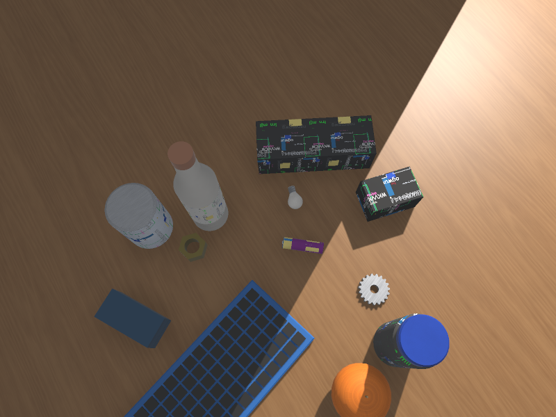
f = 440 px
**Can you estimate how far the spot at pixel <175, 255> is from the bulb at <294, 198>?
A: 11.5 centimetres B: 21.4 centimetres C: 3.4 centimetres D: 6.2 centimetres**
B

**What's the z-distance of the spot at pixel <175, 255> from the camera?
A: 315.1 centimetres B: 33.9 centimetres C: 149.9 centimetres D: 71.3 centimetres**
D

**How far back from the lens is the can at <139, 215>?
A: 61.9 centimetres B: 126.0 centimetres**
A

**Give the depth of the box at <388, 194> relative to the camera.
A: 69.1 centimetres B: 135.7 centimetres**
A

**Along the viewing direction, how far away is the bulb at <294, 198>?
A: 71.7 centimetres B: 43.4 centimetres C: 118.7 centimetres D: 196.3 centimetres**
A

